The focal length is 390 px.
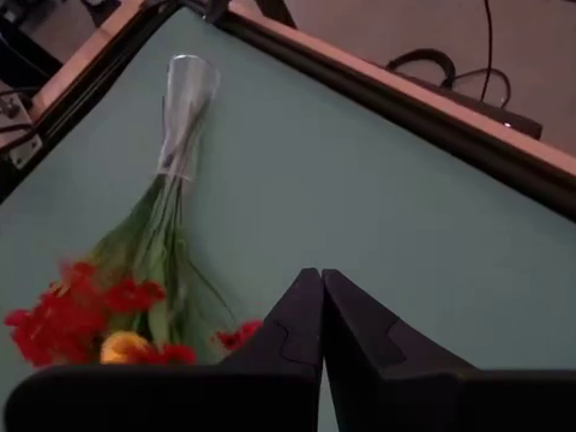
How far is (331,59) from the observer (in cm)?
37.8

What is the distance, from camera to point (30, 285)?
450mm

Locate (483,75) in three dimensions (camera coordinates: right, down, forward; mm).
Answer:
(655, -474, 1309)

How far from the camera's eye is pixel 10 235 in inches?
19.92

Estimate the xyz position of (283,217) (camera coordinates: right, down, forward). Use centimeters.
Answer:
(-0.4, 0.2, 34.4)

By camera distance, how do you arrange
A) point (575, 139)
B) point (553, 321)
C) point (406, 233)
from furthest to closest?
point (575, 139), point (406, 233), point (553, 321)

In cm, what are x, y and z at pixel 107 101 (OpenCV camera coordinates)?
(-25.1, -15.9, 53.8)

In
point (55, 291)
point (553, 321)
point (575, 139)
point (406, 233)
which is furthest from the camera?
point (575, 139)

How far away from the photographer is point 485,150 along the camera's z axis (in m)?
0.286

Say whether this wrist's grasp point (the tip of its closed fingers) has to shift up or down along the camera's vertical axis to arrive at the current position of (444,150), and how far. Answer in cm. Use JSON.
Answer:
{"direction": "up", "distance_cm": 7.0}

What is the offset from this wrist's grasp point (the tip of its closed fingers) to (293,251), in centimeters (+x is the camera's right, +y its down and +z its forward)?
(-0.5, 1.0, 21.8)

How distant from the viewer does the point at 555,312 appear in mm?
234

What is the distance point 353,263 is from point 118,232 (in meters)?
0.259

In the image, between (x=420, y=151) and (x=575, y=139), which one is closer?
(x=420, y=151)

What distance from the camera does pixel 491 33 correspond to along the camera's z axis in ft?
4.420

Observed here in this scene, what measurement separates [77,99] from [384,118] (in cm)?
45.7

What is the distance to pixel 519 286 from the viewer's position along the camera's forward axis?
24.8cm

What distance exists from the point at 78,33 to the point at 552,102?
2.861m

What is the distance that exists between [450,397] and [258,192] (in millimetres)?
334

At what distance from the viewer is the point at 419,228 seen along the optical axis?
29.0cm

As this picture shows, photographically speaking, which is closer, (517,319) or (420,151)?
(517,319)

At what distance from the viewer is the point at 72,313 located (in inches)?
14.09

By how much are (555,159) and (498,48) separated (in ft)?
4.279

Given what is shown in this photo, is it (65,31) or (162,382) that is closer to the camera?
(162,382)

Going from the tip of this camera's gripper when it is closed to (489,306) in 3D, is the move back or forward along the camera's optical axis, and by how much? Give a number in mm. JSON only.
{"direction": "forward", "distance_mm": 141}

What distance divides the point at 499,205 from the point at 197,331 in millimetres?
257

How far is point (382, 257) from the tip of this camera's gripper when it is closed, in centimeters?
19.4
